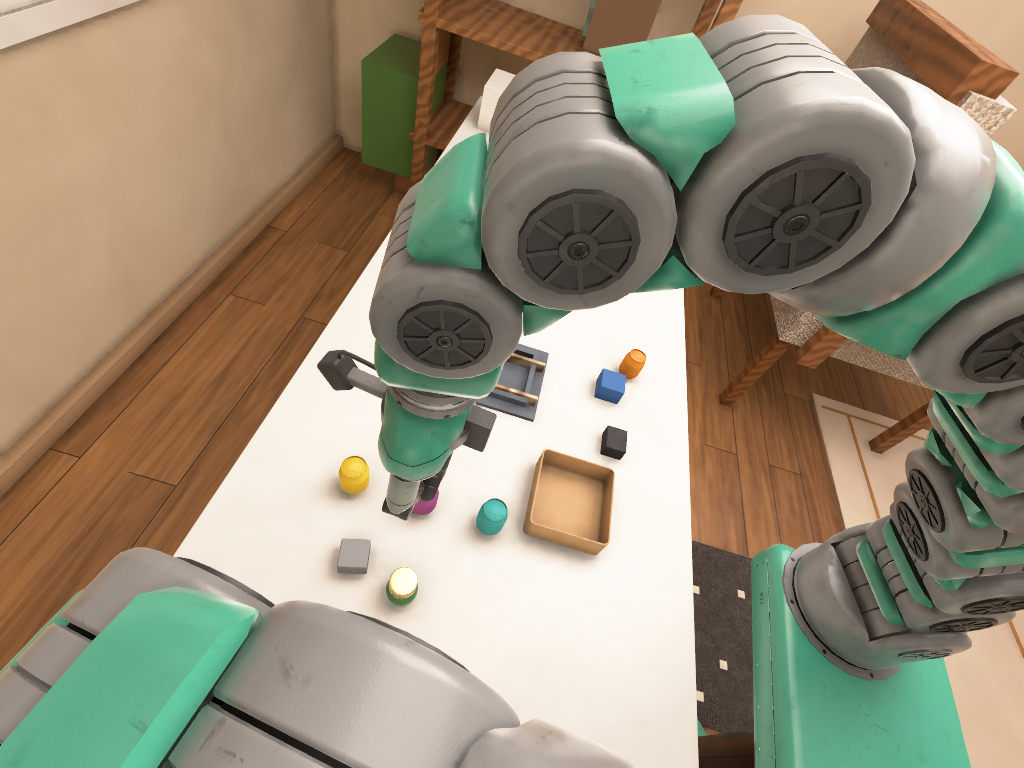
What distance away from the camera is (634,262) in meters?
0.191

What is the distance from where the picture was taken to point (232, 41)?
5.520 feet

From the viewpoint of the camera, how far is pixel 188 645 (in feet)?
0.380

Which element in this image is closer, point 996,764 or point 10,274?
point 10,274

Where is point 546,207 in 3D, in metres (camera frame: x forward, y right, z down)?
(0.170, 0.012, -0.061)

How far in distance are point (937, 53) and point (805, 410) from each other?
139.5 cm

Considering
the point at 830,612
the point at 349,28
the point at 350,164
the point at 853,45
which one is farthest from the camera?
the point at 350,164

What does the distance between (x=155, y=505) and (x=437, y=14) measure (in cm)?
183.5

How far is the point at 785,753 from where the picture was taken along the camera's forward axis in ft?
1.932

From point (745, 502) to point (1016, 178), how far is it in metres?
1.894

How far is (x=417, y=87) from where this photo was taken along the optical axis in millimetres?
2026

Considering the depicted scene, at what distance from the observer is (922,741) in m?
0.625

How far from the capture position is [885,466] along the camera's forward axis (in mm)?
2140

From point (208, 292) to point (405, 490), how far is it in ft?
6.310

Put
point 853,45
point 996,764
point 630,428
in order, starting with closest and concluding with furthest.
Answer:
point 630,428, point 996,764, point 853,45

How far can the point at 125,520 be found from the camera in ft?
4.421

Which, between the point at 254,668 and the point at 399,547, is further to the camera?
the point at 399,547

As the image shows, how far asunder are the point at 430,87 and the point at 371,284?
1.283 meters

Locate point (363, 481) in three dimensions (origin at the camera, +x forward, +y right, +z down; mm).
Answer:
(737, -222, 146)

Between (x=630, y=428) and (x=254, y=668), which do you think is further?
(x=630, y=428)

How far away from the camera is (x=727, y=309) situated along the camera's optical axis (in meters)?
2.599

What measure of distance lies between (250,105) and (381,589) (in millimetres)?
1972

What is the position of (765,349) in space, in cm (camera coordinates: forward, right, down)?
(192.2, 98.7, -13.4)
